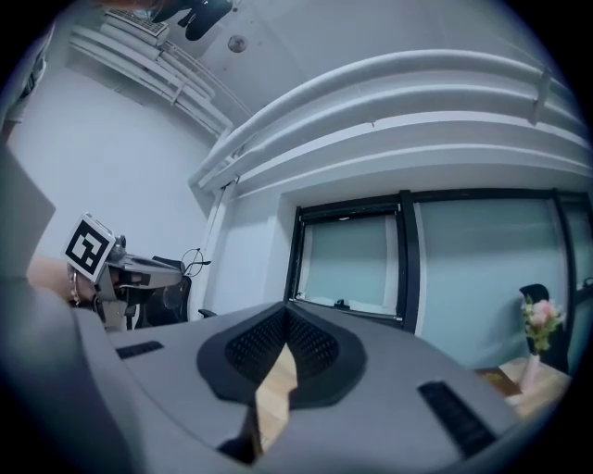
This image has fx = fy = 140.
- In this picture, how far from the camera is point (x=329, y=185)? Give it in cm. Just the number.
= 94.6
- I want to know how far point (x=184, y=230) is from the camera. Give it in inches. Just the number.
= 53.1
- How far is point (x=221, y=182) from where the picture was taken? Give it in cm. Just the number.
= 130.9
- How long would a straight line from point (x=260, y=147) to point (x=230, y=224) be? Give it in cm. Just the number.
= 90.8
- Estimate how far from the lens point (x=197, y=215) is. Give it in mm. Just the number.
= 1483
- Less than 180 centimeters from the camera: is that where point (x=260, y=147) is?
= Yes
